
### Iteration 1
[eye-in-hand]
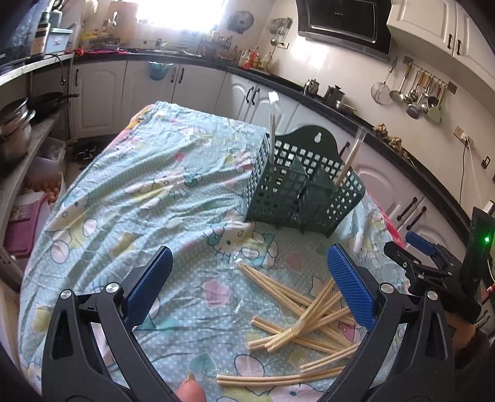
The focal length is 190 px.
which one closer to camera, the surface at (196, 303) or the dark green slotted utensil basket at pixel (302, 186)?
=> surface at (196, 303)

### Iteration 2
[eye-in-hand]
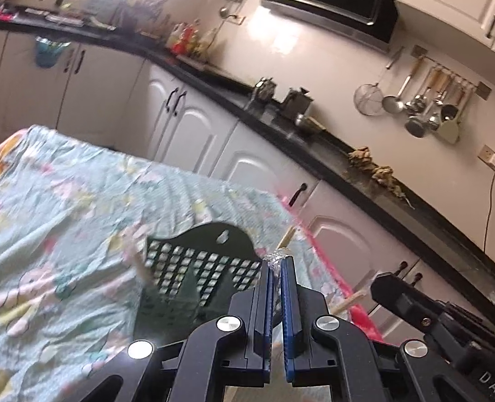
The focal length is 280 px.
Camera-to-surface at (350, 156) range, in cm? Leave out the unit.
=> 115.1
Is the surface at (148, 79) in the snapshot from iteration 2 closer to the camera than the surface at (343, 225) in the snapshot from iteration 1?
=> no
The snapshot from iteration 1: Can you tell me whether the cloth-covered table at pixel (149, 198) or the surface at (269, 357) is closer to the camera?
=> surface at (269, 357)
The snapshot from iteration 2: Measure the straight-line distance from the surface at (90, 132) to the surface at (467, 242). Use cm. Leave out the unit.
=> 205.8
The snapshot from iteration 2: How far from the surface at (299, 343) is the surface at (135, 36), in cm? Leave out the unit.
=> 193.2
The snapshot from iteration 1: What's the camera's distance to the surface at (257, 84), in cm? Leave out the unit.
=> 113.3
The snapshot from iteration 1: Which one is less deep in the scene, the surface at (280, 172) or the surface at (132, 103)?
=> surface at (280, 172)
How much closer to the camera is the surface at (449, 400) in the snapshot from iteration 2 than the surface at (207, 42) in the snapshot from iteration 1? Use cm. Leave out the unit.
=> 137.3
